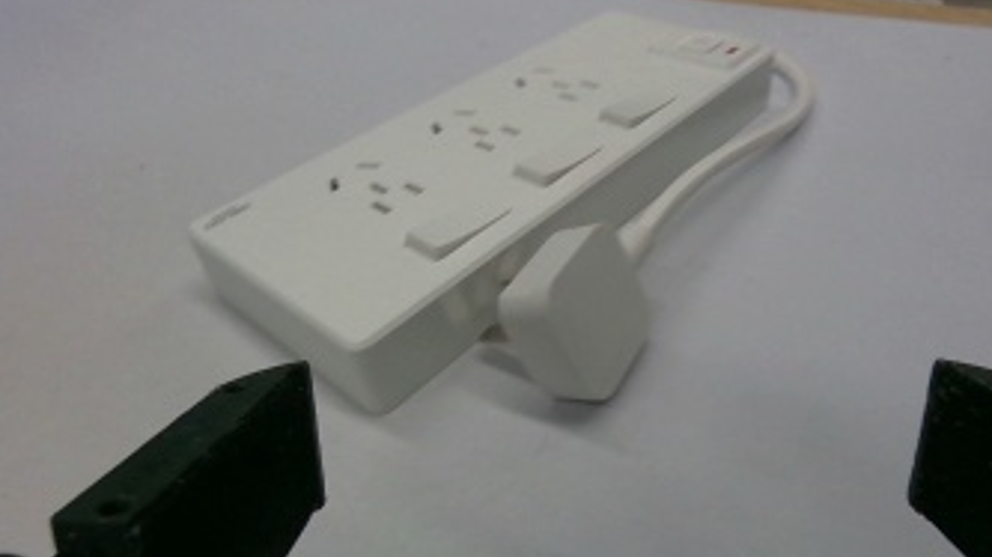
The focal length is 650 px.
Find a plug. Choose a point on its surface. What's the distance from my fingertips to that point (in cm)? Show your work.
Where the fingertips would meet: at (606, 392), depth ≈ 11.2 cm
Plug: at (573, 302), depth ≈ 15.0 cm
Ahead = object depth - fingertip depth = 15.0 - 11.2 = 3.8 cm
Right of the fingertips ≈ -0.5 cm
Down from the fingertips ≈ -1.8 cm
Distance = √(ahead² + right² + down²) = √(3.8² + (-0.5)² + (-1.8)²) = 4.2 cm
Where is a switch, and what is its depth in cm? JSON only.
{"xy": [439, 233], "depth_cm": 17.7}
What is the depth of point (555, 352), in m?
0.150
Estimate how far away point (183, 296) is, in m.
0.206
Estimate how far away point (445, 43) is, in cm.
34.5
